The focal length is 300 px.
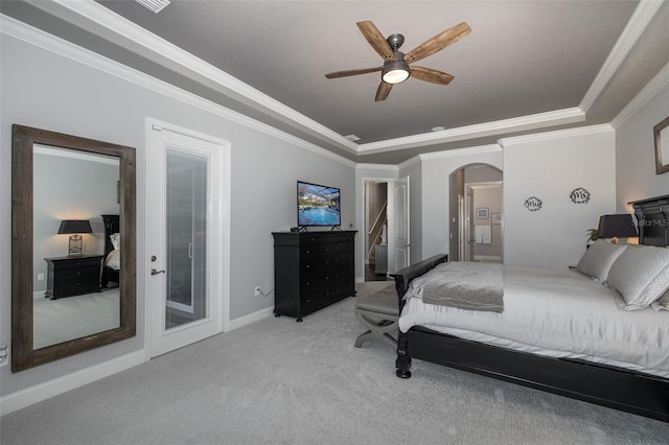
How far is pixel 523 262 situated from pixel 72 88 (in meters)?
5.64

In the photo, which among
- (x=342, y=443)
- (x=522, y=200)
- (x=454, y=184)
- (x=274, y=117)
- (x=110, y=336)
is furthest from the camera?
(x=454, y=184)

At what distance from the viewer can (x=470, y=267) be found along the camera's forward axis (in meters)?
2.99

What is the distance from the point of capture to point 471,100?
354 centimetres

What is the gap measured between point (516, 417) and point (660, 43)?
2905 mm

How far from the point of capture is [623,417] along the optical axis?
192cm

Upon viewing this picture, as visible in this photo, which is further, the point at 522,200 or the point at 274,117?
the point at 522,200

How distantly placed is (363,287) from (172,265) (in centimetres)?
360

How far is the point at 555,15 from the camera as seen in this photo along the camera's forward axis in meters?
2.13

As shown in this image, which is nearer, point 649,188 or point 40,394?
point 40,394

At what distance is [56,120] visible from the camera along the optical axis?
217 cm

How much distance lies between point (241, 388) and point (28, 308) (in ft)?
5.05

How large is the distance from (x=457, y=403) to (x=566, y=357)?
761 mm

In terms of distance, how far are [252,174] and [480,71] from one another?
2.78 meters

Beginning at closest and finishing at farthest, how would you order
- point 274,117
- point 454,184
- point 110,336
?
1. point 110,336
2. point 274,117
3. point 454,184

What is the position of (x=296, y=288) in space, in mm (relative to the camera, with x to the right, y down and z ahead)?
(-494, 859, 3852)

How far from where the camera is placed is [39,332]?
207 centimetres

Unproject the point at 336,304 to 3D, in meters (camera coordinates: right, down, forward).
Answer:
(0.02, 1.26, 4.59)

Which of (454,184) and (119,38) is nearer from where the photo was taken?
(119,38)

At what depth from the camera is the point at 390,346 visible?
9.68 ft

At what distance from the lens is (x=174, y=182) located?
299 cm

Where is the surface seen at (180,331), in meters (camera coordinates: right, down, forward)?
(-1.56, 1.11, 3.02)

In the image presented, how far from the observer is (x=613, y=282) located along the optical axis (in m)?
2.08
